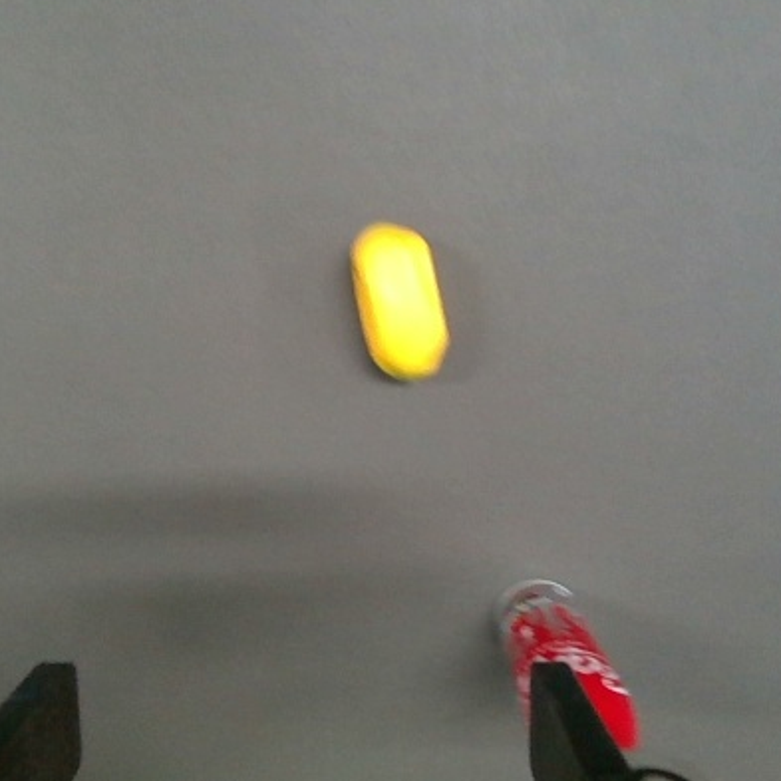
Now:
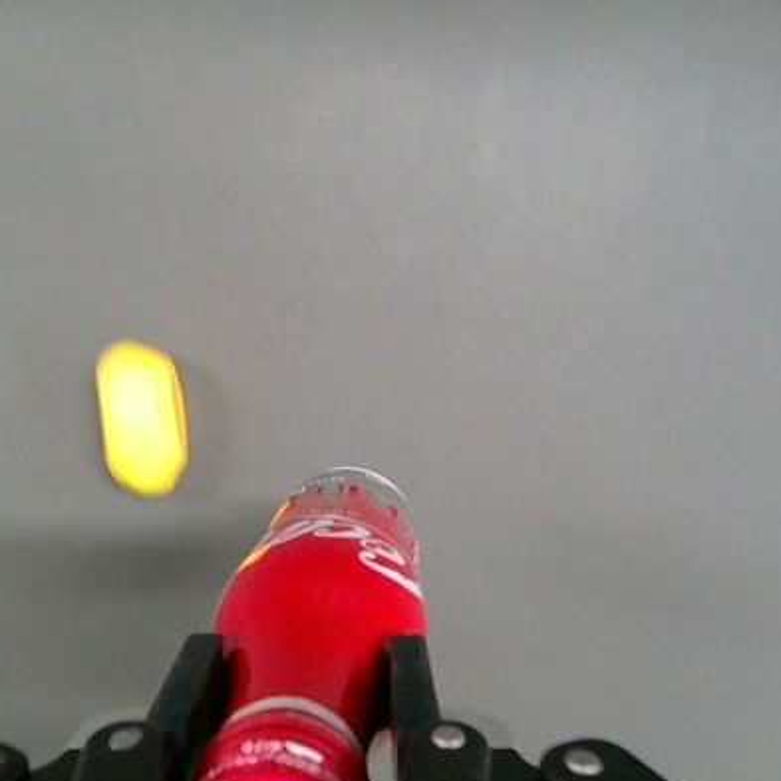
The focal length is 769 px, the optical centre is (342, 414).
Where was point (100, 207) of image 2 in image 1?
[331, 80]
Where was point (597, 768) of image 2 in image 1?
on the gripper
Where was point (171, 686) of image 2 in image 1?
on the gripper
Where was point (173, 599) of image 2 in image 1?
[440, 488]
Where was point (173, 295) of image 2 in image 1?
[416, 165]
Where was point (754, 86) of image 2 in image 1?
out of view
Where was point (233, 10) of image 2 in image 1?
out of view
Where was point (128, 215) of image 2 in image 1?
[361, 85]
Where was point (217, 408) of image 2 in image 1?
[471, 283]
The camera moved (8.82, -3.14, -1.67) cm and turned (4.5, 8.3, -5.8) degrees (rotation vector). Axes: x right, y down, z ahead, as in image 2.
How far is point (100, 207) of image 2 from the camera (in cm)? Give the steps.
In image 1: (331, 80)
Lens distortion: small
Without the rotation = (331, 80) rotated by (-4.5, -8.3, 5.8) degrees = (251, 142)
Parallax in x = 251 - 100 = 151 px
Pixels from centre = 251 - 342 = -91 px
Depth = (focal length * move right - pixels from centre * move ahead) / parallax = (769 * 8.82 - (-91) * (-1.67)) / 151 = (6782.58 - 151.97) / 151 = 6630.61 / 151 = 43.9 cm
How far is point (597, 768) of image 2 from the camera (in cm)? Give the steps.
In image 1: it moves with the camera, so can't triangulate
Depth by eye ~ 9.8 cm
